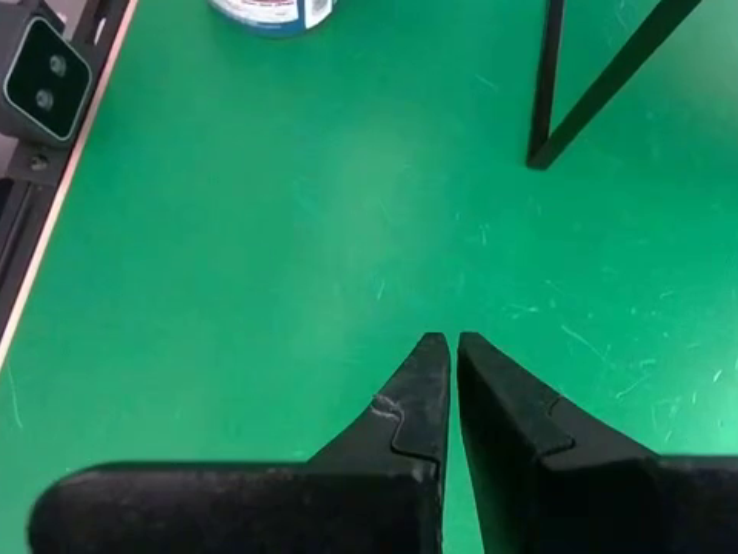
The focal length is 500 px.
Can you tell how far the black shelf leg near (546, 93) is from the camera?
About 0.286m.

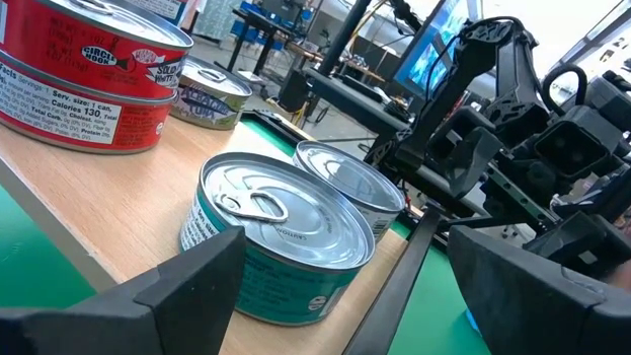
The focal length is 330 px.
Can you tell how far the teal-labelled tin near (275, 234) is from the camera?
About 0.128m.

